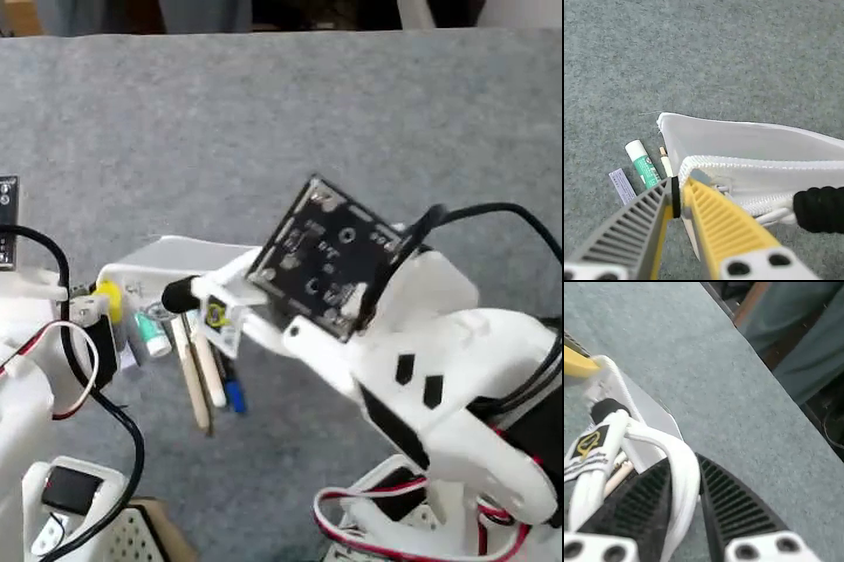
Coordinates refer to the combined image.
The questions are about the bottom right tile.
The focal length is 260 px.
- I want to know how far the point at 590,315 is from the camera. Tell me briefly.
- The camera sees the point at 590,315 at a depth of 45.5 centimeters.
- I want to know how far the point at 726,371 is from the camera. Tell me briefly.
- The camera sees the point at 726,371 at a depth of 52.0 centimeters.
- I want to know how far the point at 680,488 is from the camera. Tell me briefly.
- The camera sees the point at 680,488 at a depth of 11.6 centimeters.
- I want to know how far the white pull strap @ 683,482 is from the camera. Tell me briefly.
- The camera sees the white pull strap @ 683,482 at a depth of 11.7 centimeters.
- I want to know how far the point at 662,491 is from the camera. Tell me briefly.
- The camera sees the point at 662,491 at a depth of 10.5 centimeters.
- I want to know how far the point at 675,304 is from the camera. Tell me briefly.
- The camera sees the point at 675,304 at a depth of 54.8 centimeters.
